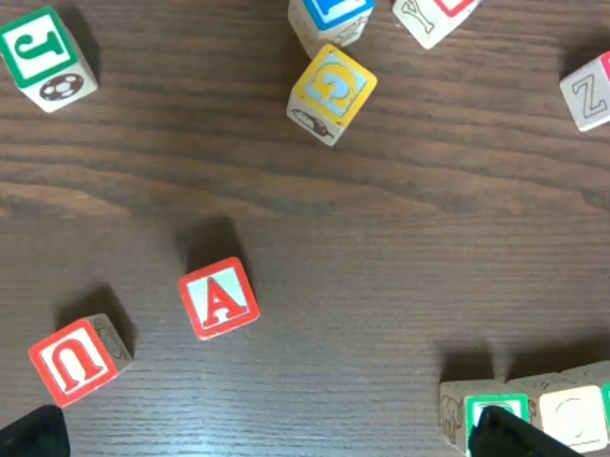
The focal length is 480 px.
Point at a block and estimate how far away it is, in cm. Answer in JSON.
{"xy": [36, 43], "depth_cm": 21.3}
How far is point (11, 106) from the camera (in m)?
0.242
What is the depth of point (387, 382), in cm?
24.7
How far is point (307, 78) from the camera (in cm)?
21.8
